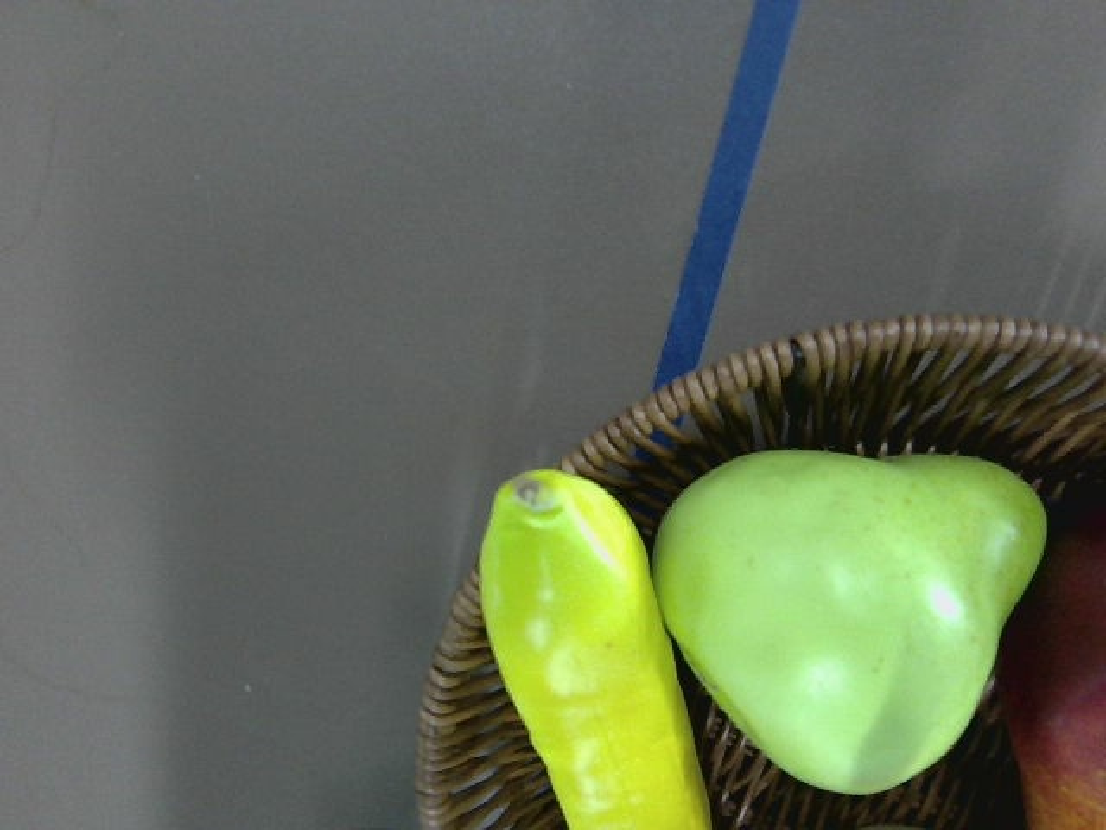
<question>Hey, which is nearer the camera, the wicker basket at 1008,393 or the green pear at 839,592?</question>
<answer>The green pear.</answer>
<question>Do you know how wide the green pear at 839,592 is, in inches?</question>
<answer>2.6 inches.</answer>
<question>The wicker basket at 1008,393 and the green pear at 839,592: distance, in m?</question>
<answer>0.064 meters.</answer>
